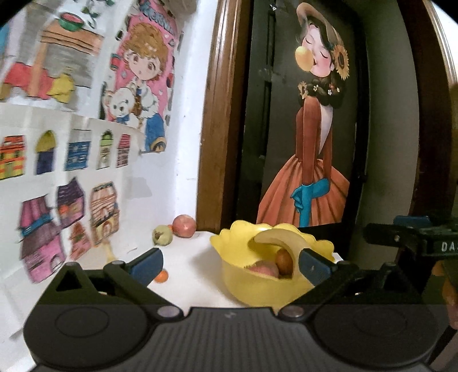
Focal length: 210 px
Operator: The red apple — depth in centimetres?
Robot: 55.8 cm
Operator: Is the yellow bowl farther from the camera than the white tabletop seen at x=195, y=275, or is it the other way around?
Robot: the white tabletop
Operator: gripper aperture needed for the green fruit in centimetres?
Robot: 5.3 cm
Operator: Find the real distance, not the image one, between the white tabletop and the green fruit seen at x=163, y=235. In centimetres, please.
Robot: 14.6 cm
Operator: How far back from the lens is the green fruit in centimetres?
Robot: 49.8 cm
